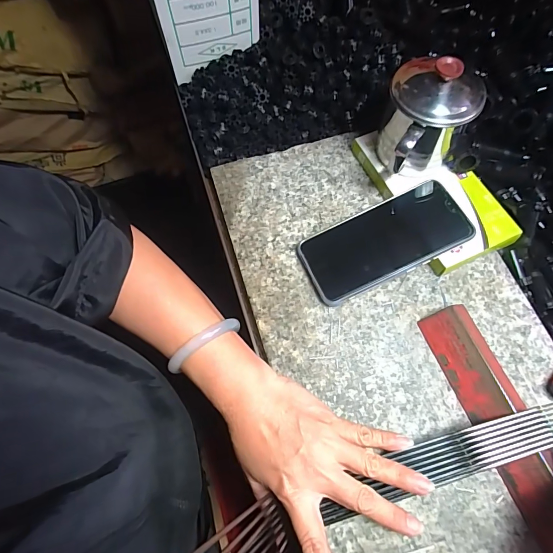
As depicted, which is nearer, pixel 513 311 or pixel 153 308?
pixel 153 308

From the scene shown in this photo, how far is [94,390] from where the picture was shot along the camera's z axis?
266mm

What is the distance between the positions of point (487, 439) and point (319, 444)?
0.13 meters

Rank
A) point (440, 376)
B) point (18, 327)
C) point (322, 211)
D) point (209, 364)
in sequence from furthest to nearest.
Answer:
point (322, 211) > point (440, 376) > point (209, 364) > point (18, 327)

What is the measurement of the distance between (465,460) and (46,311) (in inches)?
12.65

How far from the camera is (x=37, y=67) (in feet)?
2.84

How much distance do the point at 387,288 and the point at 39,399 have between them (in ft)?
0.97

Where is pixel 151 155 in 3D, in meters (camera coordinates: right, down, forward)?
(-0.407, -0.395, 1.184)

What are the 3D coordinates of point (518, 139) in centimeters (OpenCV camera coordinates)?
(25.0, -14.1, 37.5)

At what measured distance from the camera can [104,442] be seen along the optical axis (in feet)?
0.86

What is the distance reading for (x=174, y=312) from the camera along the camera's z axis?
302 millimetres

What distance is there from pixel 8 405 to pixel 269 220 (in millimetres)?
268

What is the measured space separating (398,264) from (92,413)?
0.28 meters

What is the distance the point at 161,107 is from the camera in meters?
1.04

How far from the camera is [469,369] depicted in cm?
31.2

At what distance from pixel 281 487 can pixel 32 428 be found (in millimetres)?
167

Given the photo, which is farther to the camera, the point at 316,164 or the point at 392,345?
the point at 316,164

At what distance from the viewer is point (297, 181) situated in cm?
40.7

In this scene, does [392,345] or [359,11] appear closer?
[392,345]

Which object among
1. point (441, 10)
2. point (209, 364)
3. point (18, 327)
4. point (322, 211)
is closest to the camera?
point (18, 327)

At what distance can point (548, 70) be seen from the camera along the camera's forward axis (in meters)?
0.40

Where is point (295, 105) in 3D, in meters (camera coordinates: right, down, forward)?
(0.023, -0.209, 0.444)

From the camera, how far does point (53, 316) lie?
0.24 metres
